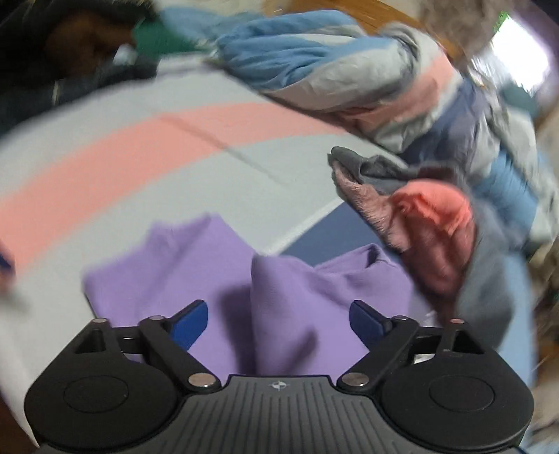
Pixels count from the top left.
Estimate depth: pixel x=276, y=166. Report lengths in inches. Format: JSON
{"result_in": 16.9}
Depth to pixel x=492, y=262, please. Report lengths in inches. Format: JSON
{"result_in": 12.9}
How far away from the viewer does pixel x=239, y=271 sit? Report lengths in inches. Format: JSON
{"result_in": 10.7}
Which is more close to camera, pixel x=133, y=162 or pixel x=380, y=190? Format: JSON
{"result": "pixel x=133, y=162"}
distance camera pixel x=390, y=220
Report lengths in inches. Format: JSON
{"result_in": 16.2}
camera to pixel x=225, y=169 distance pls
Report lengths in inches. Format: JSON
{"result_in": 15.2}
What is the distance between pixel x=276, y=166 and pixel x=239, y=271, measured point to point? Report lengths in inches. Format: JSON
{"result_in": 9.0}
